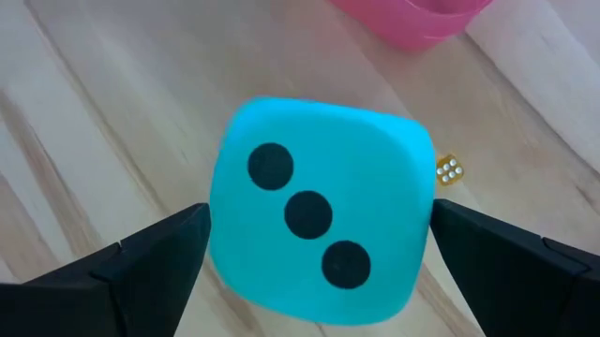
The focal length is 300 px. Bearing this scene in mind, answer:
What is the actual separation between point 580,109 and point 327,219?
155 millimetres

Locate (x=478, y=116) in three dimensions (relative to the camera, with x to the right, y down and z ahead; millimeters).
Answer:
(100, -28, 168)

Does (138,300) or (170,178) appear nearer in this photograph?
(138,300)

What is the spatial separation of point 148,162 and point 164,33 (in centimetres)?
8.8

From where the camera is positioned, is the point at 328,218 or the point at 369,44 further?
the point at 369,44

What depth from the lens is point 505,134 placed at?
0.17 m

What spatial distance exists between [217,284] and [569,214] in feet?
0.69

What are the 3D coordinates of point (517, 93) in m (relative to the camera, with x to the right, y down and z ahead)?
(0.119, -0.040, 0.163)

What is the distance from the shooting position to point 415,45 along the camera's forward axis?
16.2 centimetres

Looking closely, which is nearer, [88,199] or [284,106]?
[284,106]

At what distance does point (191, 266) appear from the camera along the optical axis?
92 mm

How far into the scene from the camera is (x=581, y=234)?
0.525 feet

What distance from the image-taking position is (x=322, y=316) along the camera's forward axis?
0.357 ft

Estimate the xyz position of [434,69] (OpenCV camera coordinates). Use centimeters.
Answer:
(7.7, -5.5, 17.1)

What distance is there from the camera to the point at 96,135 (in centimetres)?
21.8

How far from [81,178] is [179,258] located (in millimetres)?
187

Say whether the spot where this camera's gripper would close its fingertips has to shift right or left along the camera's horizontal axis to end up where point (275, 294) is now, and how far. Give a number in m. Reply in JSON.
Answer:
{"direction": "left", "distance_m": 0.019}

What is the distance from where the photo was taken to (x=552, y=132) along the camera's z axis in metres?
0.16

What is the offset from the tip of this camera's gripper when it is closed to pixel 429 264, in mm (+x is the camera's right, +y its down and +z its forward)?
(66, 39, 67)

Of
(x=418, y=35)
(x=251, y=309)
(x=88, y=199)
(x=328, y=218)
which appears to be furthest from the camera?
(x=88, y=199)

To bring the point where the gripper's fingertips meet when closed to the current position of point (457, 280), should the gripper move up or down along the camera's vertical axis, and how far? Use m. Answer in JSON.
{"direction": "down", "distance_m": 0.017}

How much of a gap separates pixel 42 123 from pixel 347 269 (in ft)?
0.82

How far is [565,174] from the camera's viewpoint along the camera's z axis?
0.16 m

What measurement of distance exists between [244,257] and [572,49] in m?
0.19

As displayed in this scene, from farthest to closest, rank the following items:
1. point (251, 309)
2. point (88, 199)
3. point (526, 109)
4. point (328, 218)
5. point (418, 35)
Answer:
point (88, 199) → point (251, 309) → point (526, 109) → point (418, 35) → point (328, 218)

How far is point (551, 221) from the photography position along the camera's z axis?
0.534 feet

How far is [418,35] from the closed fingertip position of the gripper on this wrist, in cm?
9.3
